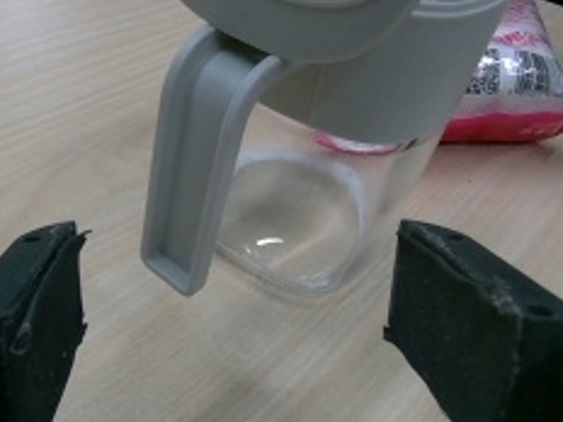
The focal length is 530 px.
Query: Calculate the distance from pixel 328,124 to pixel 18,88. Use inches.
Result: 7.3
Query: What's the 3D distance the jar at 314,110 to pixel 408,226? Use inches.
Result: 2.0
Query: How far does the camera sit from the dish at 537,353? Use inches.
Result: not in the image
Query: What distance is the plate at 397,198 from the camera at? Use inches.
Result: plate not visible
